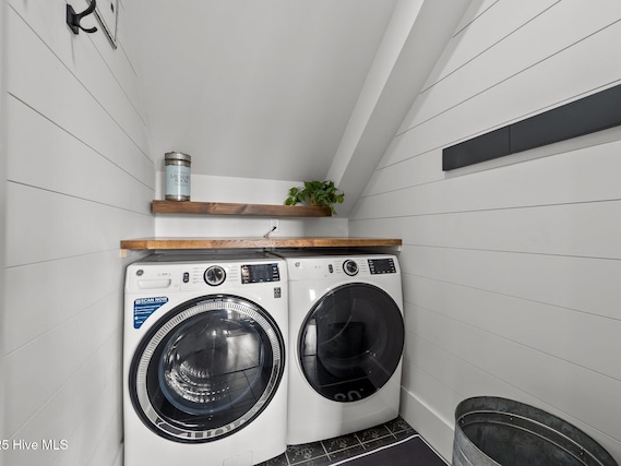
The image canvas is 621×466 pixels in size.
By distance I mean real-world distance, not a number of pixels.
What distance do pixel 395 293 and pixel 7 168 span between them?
4.84 ft

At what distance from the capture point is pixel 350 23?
134 cm

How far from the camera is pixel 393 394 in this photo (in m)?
1.49

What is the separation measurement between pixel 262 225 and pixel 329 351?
1.13 metres

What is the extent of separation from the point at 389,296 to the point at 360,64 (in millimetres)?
1285

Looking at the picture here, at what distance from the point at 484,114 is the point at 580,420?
110 cm

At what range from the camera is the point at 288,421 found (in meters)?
1.32

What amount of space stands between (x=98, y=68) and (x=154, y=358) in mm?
1073

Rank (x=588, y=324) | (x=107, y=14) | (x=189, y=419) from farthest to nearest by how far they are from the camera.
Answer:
(x=189, y=419)
(x=107, y=14)
(x=588, y=324)

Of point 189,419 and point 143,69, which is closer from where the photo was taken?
point 189,419

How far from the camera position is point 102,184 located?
3.11 ft

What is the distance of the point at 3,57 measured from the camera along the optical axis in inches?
19.3

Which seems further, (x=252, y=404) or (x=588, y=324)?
(x=252, y=404)

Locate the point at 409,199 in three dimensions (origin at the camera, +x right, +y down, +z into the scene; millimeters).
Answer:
(567, -193, 1526)

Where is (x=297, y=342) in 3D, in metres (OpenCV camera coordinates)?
(-0.06, 0.52, 1.29)

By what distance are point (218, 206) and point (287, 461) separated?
1.45 metres

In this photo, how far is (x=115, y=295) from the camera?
1100 millimetres

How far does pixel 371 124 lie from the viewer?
1569mm

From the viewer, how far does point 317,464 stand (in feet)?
4.14

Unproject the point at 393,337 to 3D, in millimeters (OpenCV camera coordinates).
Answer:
(454, 571, 1465)

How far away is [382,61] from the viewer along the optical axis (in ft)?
4.61

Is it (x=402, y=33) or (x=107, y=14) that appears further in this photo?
(x=402, y=33)

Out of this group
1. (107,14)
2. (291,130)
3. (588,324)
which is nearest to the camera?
(588,324)
